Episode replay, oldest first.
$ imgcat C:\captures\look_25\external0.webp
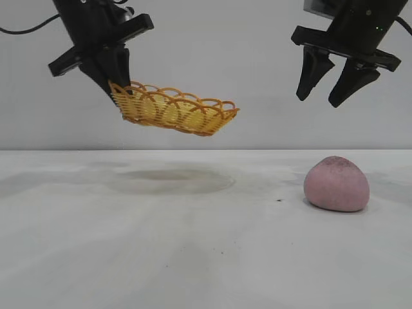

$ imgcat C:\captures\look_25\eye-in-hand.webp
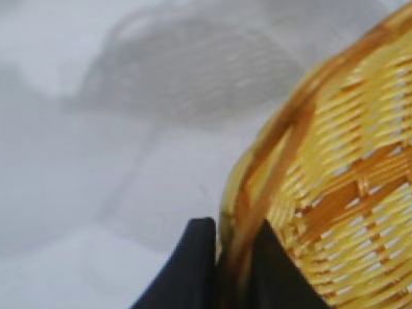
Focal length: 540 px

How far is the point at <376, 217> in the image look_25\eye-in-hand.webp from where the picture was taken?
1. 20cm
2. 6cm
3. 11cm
1
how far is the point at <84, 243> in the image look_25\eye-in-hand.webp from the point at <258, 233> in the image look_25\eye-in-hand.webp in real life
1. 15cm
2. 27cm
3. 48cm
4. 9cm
1
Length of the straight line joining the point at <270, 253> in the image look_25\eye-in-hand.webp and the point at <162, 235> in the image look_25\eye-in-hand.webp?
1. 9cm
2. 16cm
2
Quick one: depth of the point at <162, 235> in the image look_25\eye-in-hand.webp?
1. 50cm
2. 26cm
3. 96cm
2
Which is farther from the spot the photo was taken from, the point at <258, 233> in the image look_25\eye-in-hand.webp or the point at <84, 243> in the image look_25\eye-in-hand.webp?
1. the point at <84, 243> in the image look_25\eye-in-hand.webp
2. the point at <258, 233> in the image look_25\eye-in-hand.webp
1
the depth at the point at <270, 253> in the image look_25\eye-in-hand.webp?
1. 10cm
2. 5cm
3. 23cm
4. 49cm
1
